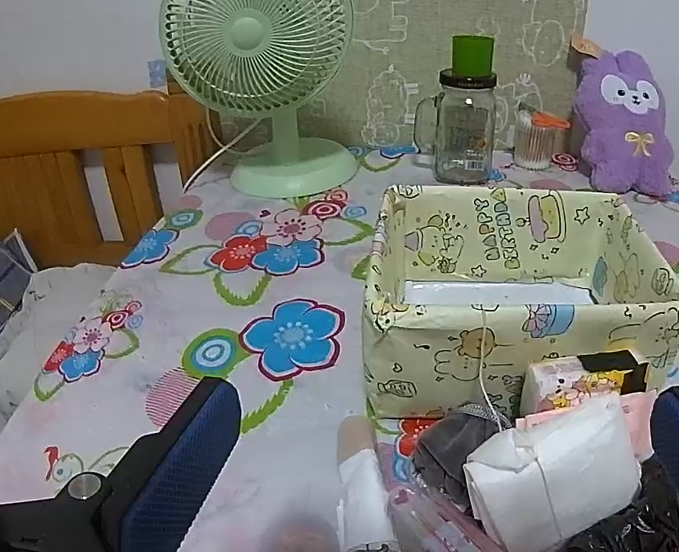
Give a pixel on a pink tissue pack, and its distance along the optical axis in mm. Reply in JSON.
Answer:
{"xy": [567, 383], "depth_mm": 238}

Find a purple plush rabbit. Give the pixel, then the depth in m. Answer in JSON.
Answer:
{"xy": [627, 121], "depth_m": 0.545}

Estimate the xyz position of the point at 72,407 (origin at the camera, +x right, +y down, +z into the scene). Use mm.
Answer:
(-215, 104, 341)

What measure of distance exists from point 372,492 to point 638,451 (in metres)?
0.154

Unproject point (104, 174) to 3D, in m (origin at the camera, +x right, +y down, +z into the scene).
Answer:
(-0.439, -0.174, 0.827)

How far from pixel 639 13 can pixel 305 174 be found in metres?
0.547

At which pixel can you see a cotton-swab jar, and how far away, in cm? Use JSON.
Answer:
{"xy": [535, 142], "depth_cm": 62.4}

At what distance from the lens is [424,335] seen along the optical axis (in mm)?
263

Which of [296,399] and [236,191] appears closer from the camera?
[296,399]

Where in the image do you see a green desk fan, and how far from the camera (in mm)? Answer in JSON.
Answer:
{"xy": [261, 57], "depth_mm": 477}

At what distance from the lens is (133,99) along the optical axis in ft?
2.367

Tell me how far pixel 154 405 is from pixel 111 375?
0.059m

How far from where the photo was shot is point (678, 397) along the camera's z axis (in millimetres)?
85

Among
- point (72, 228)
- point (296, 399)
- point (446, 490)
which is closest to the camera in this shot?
point (446, 490)

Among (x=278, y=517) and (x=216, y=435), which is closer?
(x=216, y=435)

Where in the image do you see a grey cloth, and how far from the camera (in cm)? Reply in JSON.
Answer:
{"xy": [450, 443], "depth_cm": 25.2}

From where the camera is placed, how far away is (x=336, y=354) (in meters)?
0.378

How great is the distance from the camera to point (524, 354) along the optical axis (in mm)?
265

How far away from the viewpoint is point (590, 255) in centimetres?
38.1

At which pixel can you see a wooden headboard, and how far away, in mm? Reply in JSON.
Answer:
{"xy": [36, 170], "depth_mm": 828}

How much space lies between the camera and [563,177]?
61.7 centimetres

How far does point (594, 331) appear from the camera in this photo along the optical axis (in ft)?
0.827

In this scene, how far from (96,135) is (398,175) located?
53.6 centimetres
